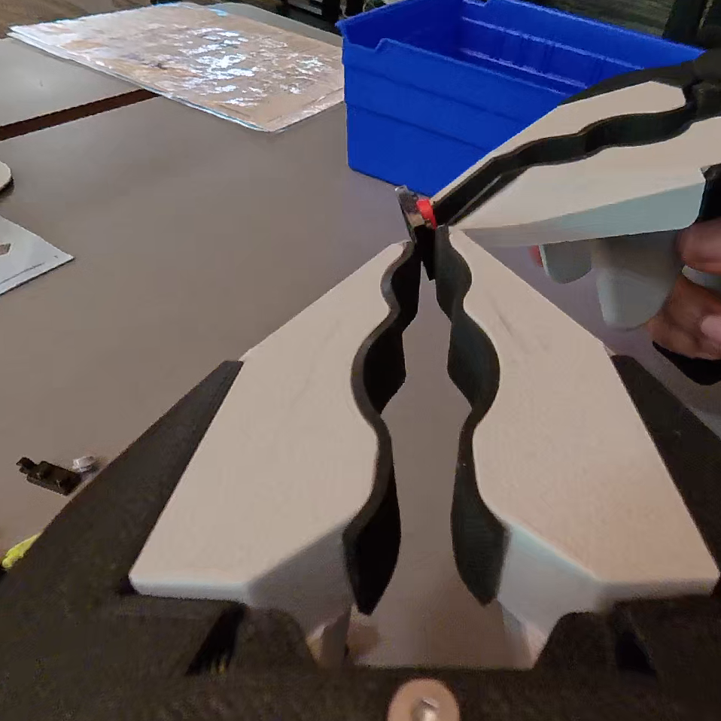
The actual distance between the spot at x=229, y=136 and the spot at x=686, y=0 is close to 141.8cm.
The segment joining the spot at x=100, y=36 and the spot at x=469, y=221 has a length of 58.8cm.
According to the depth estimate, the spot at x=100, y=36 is 58.8cm from the camera.
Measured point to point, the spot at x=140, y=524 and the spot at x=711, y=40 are 255.2cm apart.
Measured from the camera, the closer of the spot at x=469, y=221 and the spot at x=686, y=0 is the spot at x=469, y=221.
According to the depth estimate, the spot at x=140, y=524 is 7.6cm from the camera.
